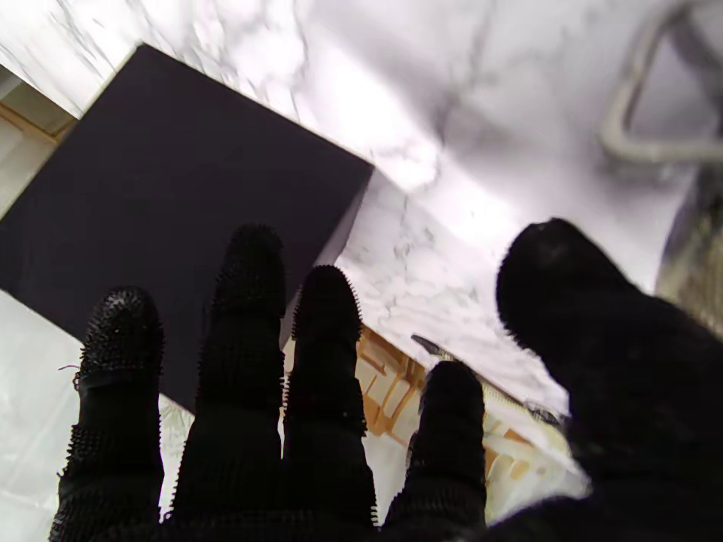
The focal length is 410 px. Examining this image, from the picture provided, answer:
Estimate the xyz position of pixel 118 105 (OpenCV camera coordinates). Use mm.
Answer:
(-124, -84, 195)

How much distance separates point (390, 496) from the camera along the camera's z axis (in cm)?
85.5

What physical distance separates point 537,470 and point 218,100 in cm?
134.5

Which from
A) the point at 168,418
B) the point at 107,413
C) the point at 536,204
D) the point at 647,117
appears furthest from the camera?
the point at 168,418

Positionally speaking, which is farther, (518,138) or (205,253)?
(205,253)

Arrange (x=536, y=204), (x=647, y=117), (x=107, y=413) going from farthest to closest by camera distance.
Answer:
(x=536, y=204) > (x=647, y=117) > (x=107, y=413)

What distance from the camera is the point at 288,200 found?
196 millimetres

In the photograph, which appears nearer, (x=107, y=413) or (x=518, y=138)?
(x=107, y=413)

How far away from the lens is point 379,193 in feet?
0.77

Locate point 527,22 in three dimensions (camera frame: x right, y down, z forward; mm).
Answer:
(42, -64, 114)

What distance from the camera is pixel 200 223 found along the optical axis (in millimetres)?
187

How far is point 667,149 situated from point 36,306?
244 millimetres

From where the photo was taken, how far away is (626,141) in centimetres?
13.2

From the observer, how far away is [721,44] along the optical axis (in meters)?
0.10

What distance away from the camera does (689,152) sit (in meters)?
0.13

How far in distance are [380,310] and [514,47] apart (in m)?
0.37

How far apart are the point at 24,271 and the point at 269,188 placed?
4.81 inches

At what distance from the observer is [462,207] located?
0.674 ft

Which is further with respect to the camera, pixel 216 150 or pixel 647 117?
pixel 216 150

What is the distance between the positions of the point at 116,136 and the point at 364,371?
2.186 feet

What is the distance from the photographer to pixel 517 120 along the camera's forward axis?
0.474 feet

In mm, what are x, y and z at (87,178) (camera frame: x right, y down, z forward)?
(-134, -46, 185)

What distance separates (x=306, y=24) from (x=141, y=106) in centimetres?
10.5
